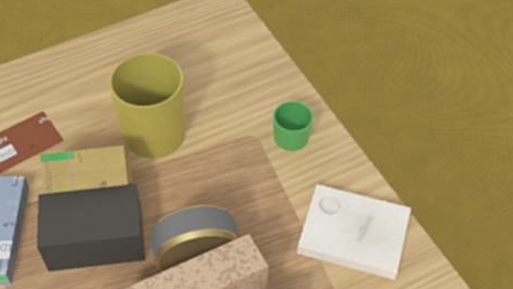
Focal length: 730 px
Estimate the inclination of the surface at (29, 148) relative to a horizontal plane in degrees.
0
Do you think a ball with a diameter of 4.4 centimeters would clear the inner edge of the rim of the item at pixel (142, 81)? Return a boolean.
True
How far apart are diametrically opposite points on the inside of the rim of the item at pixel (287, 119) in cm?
4.0
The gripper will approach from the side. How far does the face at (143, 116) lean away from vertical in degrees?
1
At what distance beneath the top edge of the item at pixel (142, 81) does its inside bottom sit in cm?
8.4
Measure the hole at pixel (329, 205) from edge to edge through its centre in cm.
2.3
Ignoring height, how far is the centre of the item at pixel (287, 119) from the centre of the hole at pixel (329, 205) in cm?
10.8
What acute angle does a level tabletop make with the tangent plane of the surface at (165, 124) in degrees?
88
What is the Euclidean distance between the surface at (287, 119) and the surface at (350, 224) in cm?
15.6
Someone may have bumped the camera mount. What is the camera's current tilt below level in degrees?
53
